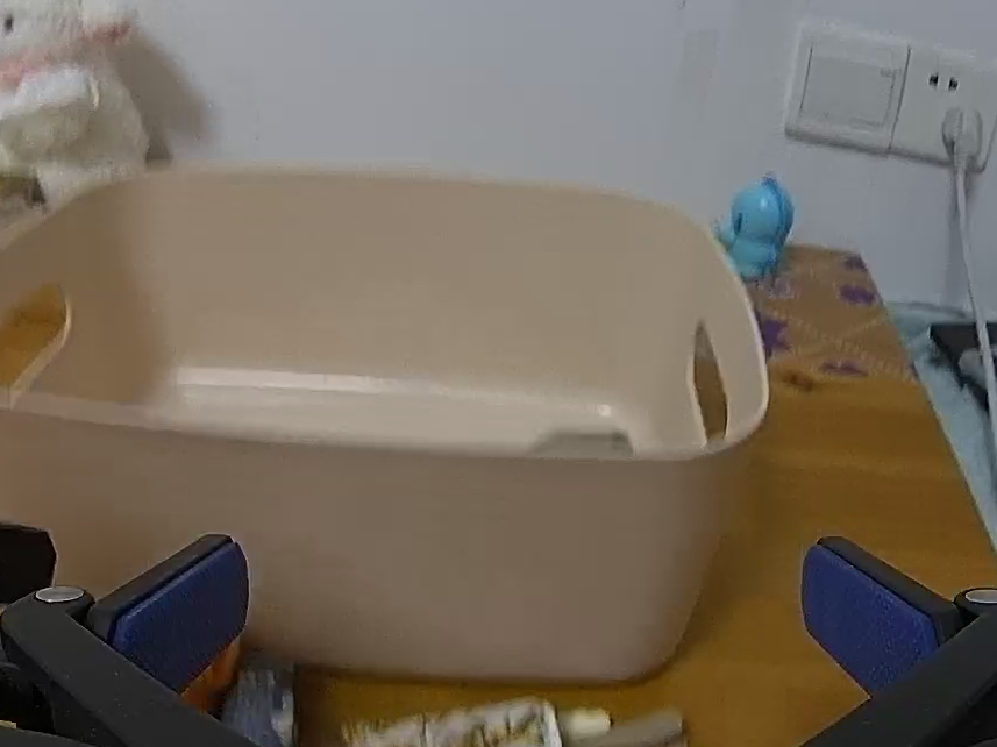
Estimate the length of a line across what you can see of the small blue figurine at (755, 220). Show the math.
True size ≈ 6.0 cm
Edges: (740, 191), (779, 265)
Size in the image = √((779 − 740)² + (265 − 191)²) = 84 px
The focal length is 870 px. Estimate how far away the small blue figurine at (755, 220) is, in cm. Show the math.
Depth = focal length × true size / size in the image = 870 × 6.0 / 84 = 62.1 cm
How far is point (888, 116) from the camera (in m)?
0.618
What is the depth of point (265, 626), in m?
0.272
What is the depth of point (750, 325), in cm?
29.6
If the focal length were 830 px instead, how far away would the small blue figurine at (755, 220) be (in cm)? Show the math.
Depth = focal length × true size / size in the image = 830 × 6.0 / 84 = 59.3 cm
